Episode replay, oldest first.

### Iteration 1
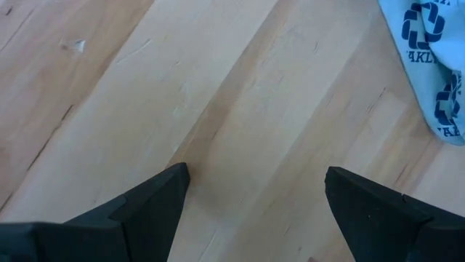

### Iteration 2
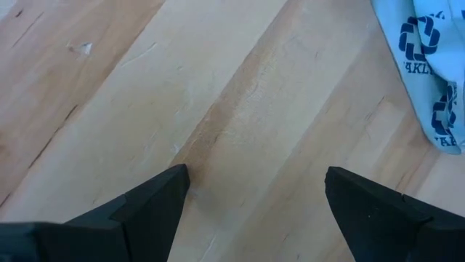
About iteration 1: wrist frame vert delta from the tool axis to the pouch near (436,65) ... 47 millimeters up
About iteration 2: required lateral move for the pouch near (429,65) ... right
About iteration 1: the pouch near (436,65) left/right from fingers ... 96 millimeters to the right
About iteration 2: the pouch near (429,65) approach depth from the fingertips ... 35 millimeters
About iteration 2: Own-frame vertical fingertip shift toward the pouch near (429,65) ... up
